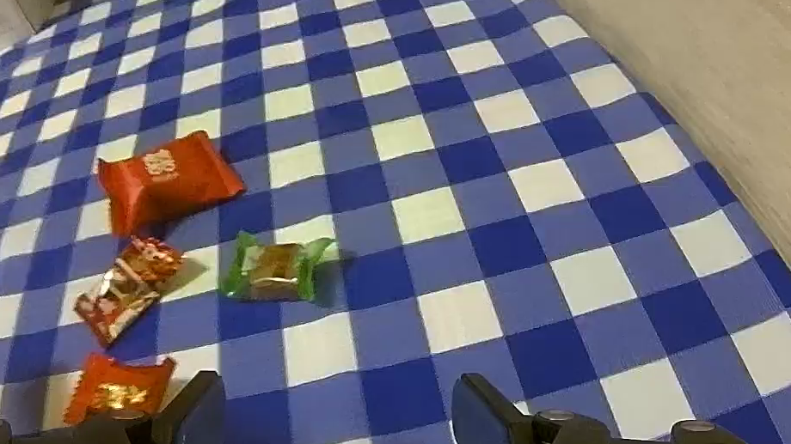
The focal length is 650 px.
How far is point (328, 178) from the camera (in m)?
0.308
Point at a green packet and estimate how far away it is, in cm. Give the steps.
Location: (278, 271)
Edges: (274, 300), (278, 244)
Size in pixels = sqrt((278 - 274)**2 + (300 - 244)**2) = 56 px
True size ~ 2.3 cm
Distance from the camera = focal length * true size / size in pixels = 650 * 2.3 / 56 = 26.7 cm
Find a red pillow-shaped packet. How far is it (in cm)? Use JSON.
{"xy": [159, 185], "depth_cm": 29.7}
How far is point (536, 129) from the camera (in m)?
0.298
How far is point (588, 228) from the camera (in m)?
0.251
